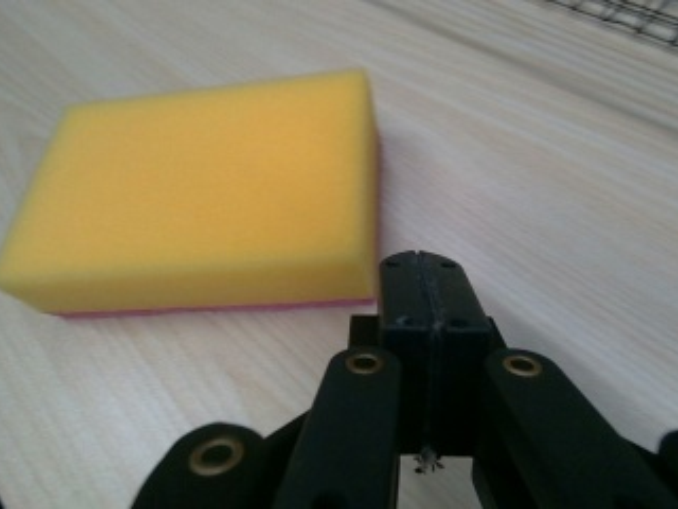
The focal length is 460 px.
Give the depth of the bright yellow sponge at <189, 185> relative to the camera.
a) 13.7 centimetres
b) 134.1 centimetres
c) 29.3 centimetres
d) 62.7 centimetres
a
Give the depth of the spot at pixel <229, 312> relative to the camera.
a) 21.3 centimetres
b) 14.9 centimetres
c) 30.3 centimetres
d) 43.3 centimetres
b
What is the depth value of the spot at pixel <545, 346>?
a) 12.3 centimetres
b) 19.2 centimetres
a
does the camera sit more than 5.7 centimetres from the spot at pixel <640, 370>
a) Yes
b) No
a
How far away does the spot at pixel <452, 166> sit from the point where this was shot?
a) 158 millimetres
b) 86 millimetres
a
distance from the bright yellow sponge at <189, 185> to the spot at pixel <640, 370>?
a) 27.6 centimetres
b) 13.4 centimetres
b
